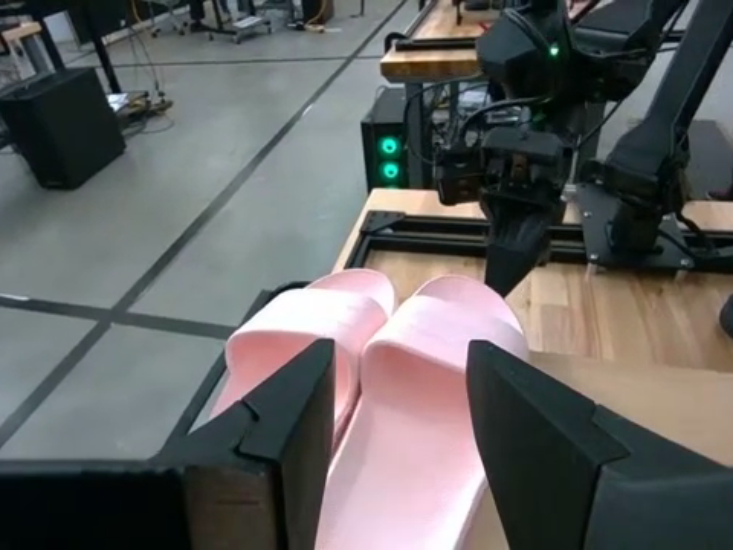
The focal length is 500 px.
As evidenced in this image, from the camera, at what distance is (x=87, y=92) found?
10.655 feet

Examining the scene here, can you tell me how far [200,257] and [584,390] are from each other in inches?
91.41

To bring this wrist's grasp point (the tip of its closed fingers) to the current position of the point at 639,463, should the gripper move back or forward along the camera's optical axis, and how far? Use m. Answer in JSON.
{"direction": "back", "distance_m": 0.052}

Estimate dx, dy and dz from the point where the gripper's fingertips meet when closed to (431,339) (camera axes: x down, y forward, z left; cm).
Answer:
(1.9, 19.2, -3.0)

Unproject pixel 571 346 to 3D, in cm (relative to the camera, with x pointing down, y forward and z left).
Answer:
(8.1, 56.4, -23.5)

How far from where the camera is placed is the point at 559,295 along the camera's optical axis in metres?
0.631

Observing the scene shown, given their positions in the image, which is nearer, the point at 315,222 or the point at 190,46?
the point at 315,222

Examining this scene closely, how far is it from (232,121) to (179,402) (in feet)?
8.975

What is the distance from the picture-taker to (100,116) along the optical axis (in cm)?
334.7

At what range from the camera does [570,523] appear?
0.065 meters

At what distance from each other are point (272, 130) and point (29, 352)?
2254 mm

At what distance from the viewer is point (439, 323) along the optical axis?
311mm

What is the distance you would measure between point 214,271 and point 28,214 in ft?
4.947

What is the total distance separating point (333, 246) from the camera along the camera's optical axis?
240.4 centimetres

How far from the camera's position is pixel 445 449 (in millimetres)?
303

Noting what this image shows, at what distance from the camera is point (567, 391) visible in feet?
0.258

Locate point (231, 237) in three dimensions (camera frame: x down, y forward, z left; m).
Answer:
(-0.194, 2.563, 0.699)

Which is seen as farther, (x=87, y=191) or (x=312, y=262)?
(x=87, y=191)

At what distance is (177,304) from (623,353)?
1956mm

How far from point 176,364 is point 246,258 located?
2.244ft

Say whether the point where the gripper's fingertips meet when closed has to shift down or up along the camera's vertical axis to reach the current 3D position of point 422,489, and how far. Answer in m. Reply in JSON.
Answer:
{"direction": "down", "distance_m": 0.106}

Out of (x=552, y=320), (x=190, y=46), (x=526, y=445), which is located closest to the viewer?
(x=526, y=445)

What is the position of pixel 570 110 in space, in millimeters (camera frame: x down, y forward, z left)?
(-155, 466, -192)

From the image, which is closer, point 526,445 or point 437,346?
point 526,445

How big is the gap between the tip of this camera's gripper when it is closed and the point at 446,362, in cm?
19.0

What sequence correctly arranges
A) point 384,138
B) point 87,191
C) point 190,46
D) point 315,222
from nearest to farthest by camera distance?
point 384,138
point 315,222
point 87,191
point 190,46

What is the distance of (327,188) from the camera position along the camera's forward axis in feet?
9.453
